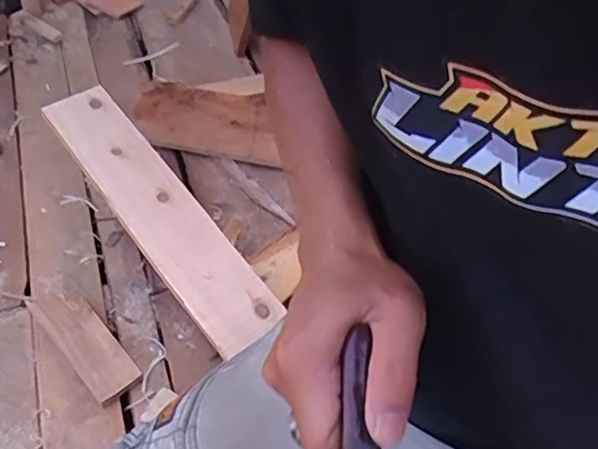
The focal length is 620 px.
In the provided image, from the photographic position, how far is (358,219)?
340mm

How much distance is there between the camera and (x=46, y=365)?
2.429ft

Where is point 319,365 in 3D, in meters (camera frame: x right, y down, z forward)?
(0.009, 0.064, 0.278)

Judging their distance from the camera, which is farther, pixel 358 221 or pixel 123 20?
pixel 123 20

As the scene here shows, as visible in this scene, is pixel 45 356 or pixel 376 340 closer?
pixel 376 340

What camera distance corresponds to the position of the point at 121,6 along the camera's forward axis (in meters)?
1.247

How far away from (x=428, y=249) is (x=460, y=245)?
2.3cm

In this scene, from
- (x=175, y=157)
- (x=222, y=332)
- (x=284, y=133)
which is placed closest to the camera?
(x=284, y=133)

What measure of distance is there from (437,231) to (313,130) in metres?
0.123

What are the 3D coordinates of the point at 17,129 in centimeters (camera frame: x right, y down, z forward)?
(-46.1, -15.5, 101.0)

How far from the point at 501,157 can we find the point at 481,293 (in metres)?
0.072

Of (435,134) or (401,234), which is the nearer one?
(435,134)

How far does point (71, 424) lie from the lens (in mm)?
704

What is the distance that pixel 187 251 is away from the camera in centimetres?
77.9

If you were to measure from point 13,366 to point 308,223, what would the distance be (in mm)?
545

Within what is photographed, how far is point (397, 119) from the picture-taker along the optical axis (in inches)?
11.01

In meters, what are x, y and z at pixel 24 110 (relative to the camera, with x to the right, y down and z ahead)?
(-0.463, -0.191, 1.041)

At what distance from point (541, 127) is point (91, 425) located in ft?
2.101

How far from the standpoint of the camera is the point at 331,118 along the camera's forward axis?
384 mm

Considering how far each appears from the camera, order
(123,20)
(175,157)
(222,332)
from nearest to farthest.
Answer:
(222,332)
(175,157)
(123,20)

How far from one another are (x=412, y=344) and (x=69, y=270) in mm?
667

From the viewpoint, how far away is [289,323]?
0.297 m

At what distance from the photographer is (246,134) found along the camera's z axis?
991 millimetres
